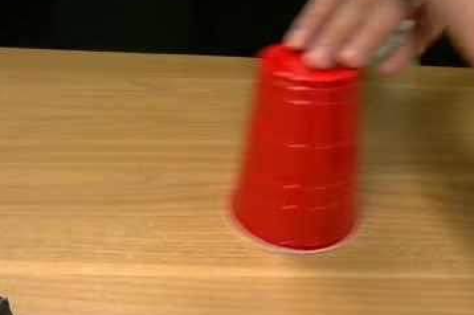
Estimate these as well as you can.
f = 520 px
The physical width of the red plastic cup at (294,201) comes out to 7 centimeters.
The true length of the red plastic cup at (294,201), not its pixel size, is 12 centimeters.
